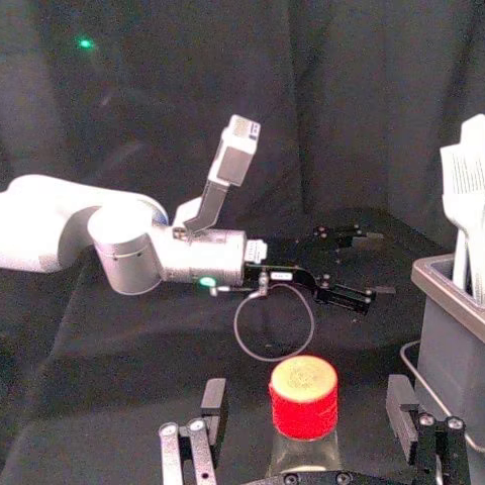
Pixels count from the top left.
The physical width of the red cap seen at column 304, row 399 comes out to 3 centimeters.
